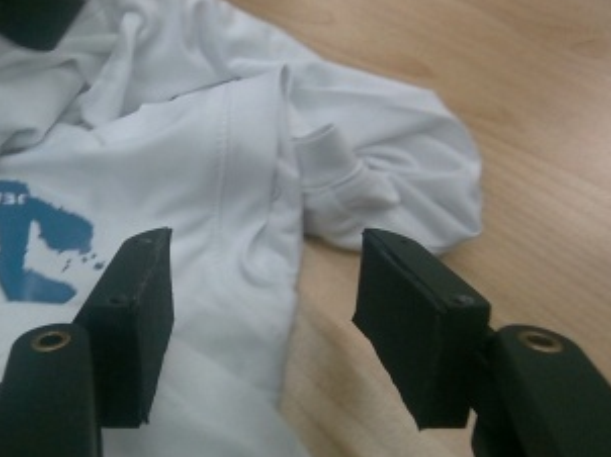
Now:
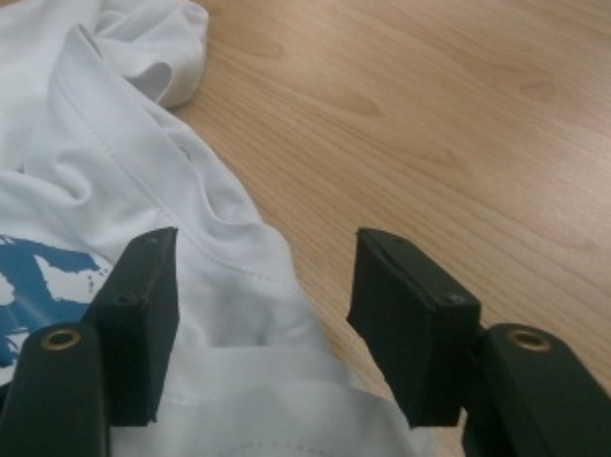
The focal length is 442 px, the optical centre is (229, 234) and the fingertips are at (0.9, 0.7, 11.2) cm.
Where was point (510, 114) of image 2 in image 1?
[562, 72]
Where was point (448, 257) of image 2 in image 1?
[508, 207]
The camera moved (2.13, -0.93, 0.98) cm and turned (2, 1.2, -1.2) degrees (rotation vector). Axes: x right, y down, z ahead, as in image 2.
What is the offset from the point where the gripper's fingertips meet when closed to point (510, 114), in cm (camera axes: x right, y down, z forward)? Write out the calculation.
Match in image 1: (562, 72)
Lens distortion: small
Corrected for the turn = (562, 72) rotated by (-2, -1.2, 1.2) degrees = (547, 98)
Shift in x = 547 - 510 = 37 px
Pixels from centre = 547 - 229 = 318 px
Depth = (focal length * move right - pixels from centre * move ahead) / shift = (442 * 2.13 - 318 * 0.98) / 37 = (941.46 - 311.64) / 37 = 629.82 / 37 = 17.0 cm
Right of the camera = (x - centre x) * depth / focal length = (510 - 229) * 17.0 / 442 = 10.8 cm
Down from the camera = (y - centre y) * depth / focal length = (114 - 234) * 17.0 / 442 = -4.6 cm
From the fingertips = (right, down, depth) - fingertips = (10.8, -4.6, 17.0) - (0.9, 0.7, 11.2) = (9.9, -5.3, 5.8) cm
Between the fingers? no
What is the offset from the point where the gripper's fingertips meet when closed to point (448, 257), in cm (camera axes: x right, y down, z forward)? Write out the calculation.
Match in image 1: (508, 207)
Lens distortion: small
Corrected for the turn = (508, 207) rotated by (-2, -1.2, 1.2) degrees = (495, 228)
Shift in x = 495 - 448 = 47 px
Pixels from centre = 495 - 229 = 266 px
Depth = (focal length * move right - pixels from centre * move ahead) / shift = (442 * 2.13 - 266 * 0.98) / 47 = (941.46 - 260.68) / 47 = 680.78 / 47 = 14.5 cm
Right of the camera = (x - centre x) * depth / focal length = (448 - 229) * 14.5 / 442 = 7.2 cm
Down from the camera = (y - centre y) * depth / focal length = (257 - 234) * 14.5 / 442 = 0.8 cm
From the fingertips = (right, down, depth) - fingertips = (7.2, 0.8, 14.5) - (0.9, 0.7, 11.2) = (6.3, 0.1, 3.3) cm
Between the fingers? no
